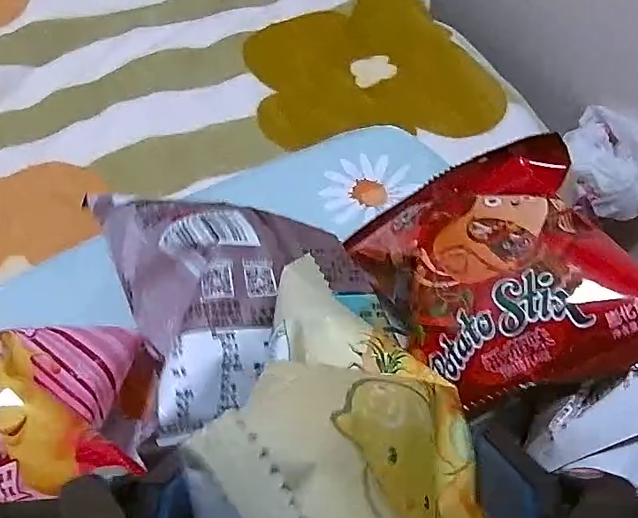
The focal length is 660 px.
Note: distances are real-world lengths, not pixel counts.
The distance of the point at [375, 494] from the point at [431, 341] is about 4.3 inches.
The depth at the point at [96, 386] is 7.3 inches.
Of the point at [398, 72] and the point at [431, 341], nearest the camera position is the point at [431, 341].
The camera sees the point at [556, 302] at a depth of 7.8 inches.
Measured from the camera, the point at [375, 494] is 4.3 inches away.
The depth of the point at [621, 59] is 29.5 inches.
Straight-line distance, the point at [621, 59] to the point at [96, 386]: 30.7 inches.
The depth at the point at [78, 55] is 26.8 inches.
